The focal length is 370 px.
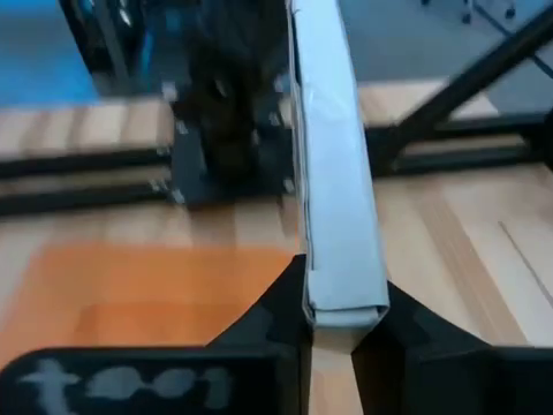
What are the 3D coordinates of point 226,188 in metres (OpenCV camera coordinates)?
(-0.047, -0.018, 0.361)

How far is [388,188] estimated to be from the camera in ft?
1.28

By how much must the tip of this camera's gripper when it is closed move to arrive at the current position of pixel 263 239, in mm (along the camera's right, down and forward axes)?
(-28, 10, 244)

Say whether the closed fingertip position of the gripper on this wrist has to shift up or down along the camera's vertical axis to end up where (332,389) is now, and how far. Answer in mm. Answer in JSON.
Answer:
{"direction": "down", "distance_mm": 110}

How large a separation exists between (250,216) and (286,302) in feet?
0.97

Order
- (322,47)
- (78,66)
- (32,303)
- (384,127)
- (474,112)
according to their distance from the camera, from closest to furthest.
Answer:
(322,47), (32,303), (384,127), (474,112), (78,66)

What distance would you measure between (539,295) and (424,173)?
0.16 metres

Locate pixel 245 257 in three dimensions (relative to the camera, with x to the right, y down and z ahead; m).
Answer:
(-0.027, 0.045, 0.338)

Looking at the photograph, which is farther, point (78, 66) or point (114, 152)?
point (78, 66)

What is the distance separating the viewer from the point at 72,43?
2.43 m

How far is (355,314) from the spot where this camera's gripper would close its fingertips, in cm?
4.3

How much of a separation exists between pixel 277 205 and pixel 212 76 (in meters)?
0.14

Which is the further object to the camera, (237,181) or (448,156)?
(448,156)

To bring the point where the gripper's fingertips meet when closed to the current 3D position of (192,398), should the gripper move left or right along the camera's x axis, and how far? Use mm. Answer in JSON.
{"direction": "left", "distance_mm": 25}

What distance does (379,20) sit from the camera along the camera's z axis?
2376mm

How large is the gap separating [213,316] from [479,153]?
33.6cm

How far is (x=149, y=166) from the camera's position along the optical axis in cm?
40.2

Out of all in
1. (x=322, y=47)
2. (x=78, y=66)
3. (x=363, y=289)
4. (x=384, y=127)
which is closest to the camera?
(x=363, y=289)

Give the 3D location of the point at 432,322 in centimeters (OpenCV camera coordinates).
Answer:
(2.8, 2.1, 6.6)

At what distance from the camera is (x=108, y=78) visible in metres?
2.14

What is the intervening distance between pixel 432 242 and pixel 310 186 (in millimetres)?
303

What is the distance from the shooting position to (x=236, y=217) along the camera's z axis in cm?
37.0

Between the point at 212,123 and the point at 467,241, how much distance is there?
0.26m

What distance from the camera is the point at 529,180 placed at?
0.40 meters

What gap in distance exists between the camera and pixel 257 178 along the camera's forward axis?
1.201 ft

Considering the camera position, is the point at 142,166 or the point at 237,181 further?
the point at 142,166

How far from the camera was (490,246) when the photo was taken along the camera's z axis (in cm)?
34.1
